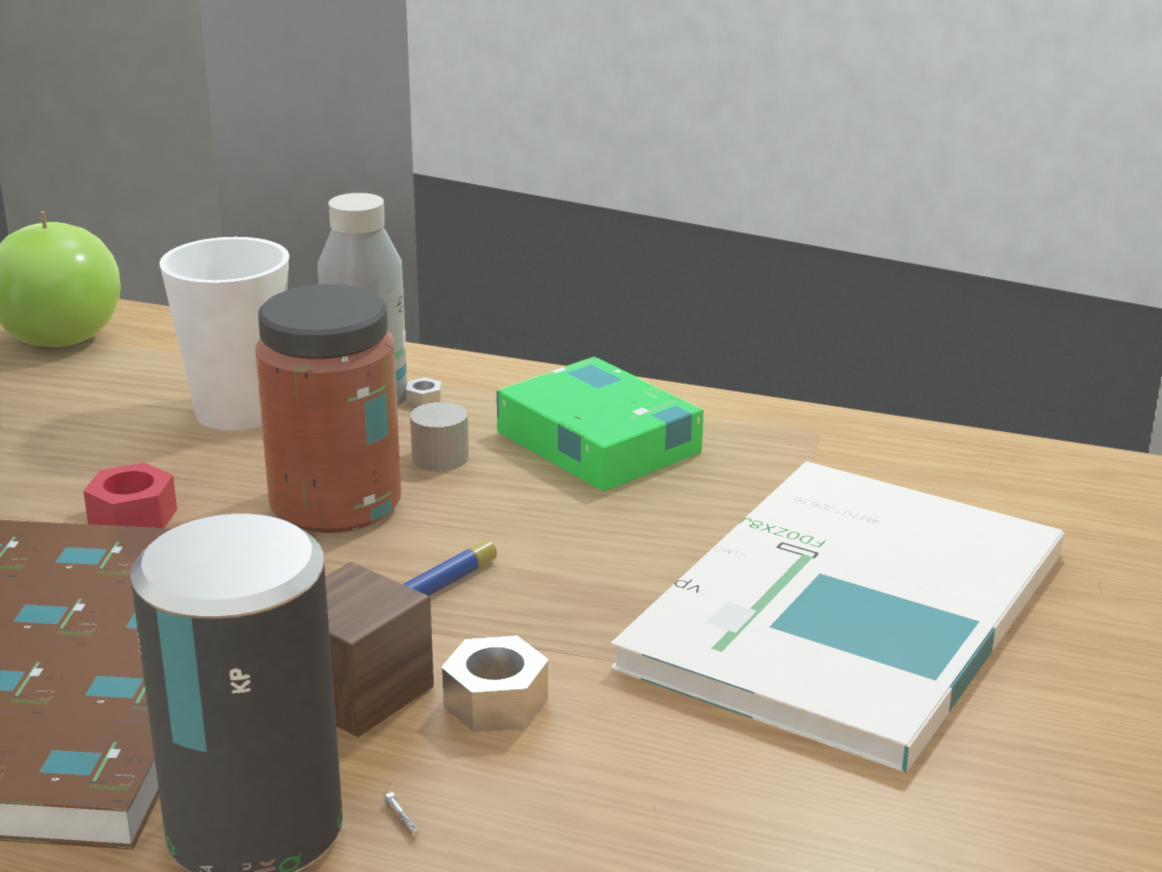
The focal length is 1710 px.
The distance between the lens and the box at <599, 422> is 0.900 meters.
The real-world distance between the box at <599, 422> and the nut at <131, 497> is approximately 0.242 meters.
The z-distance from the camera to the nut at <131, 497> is 0.837 meters.
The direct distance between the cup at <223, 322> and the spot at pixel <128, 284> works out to 1.303 meters.
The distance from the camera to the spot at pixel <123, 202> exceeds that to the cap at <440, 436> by 1.202 meters.
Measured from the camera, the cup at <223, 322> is 0.912 meters away.
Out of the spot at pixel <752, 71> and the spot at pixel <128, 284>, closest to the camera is the spot at pixel <128, 284>.
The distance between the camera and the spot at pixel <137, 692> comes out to 0.694 meters.
